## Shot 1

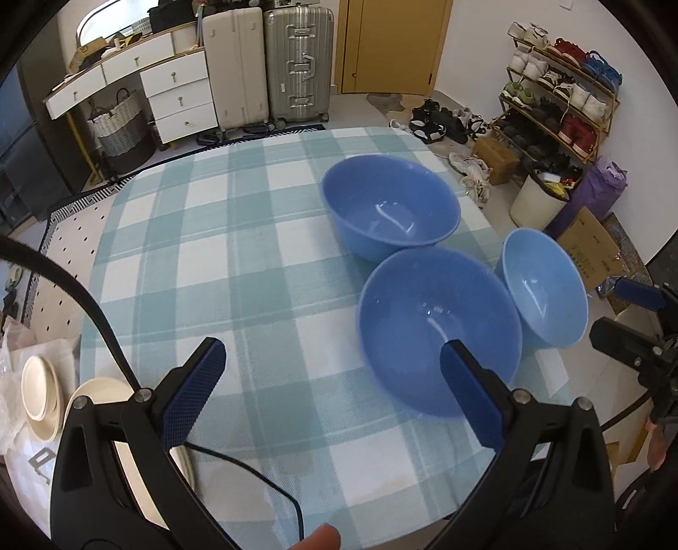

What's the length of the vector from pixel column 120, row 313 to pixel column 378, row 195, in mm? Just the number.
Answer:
486
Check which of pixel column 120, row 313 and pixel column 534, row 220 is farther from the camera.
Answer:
pixel column 534, row 220
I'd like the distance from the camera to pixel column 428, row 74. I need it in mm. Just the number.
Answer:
2057
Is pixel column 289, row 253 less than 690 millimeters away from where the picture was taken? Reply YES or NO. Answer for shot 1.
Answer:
YES
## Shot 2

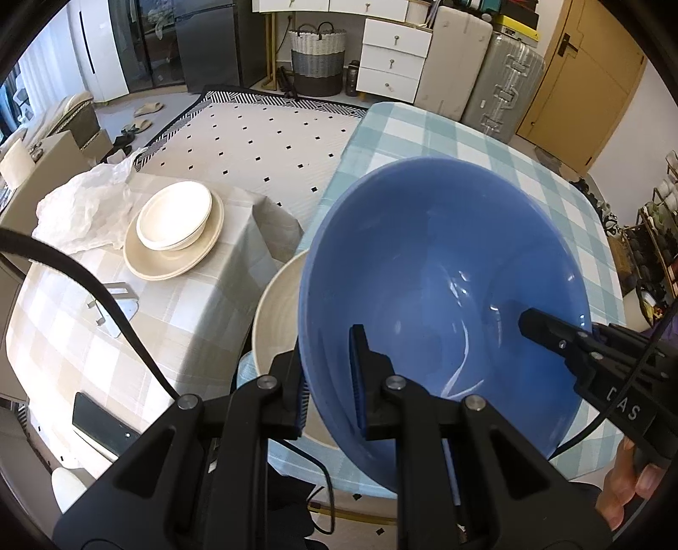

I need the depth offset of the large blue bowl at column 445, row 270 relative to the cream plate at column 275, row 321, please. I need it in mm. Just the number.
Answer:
-62
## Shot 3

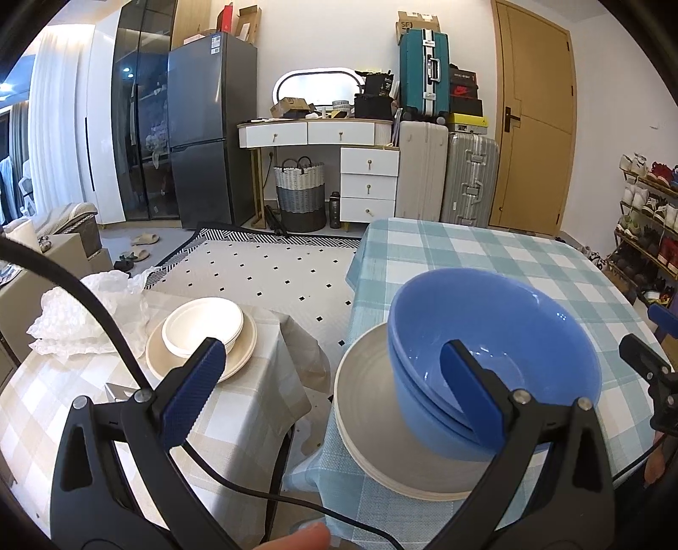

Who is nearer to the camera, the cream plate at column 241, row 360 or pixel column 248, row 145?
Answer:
cream plate at column 241, row 360
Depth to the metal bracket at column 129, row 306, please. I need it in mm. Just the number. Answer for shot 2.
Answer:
360
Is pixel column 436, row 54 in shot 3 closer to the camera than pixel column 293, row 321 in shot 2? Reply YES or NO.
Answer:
NO
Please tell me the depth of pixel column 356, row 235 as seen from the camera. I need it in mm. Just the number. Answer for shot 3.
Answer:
2050
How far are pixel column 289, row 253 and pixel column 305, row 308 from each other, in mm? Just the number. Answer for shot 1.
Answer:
98
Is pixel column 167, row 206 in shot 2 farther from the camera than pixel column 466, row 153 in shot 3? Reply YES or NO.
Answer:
NO
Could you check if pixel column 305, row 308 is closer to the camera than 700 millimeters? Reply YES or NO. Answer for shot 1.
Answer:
YES
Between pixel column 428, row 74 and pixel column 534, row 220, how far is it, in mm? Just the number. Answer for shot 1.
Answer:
1999
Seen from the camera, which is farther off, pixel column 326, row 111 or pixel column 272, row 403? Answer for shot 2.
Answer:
pixel column 326, row 111
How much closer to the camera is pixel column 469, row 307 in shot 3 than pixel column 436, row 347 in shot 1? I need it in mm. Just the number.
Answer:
88
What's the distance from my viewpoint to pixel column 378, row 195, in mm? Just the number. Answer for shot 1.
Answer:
423
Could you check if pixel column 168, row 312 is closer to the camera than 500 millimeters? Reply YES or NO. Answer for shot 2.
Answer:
YES
